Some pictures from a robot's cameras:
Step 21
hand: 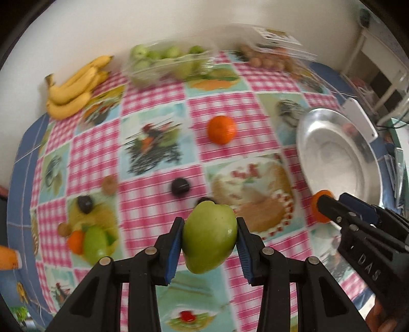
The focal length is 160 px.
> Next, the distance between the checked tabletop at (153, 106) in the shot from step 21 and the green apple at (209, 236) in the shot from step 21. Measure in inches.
Approx. 9.3 inches.
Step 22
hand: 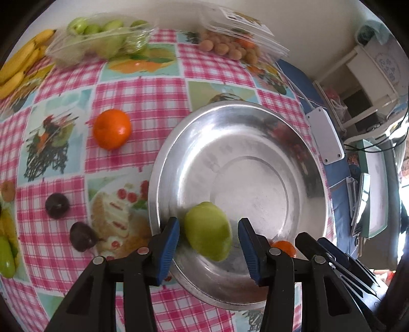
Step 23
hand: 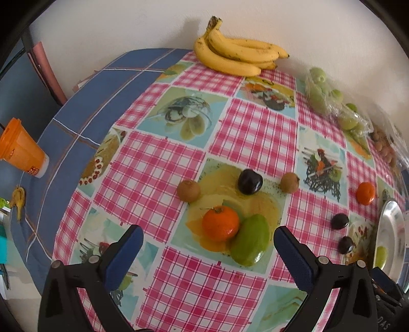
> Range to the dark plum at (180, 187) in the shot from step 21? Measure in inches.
Approx. 7.0 inches.
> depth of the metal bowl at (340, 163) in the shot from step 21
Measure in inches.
Approx. 8.2 inches.
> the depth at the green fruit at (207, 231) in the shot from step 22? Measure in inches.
Approx. 4.7 inches.
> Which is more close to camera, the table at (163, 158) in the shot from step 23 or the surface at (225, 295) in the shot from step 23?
The surface at (225, 295) in the shot from step 23.
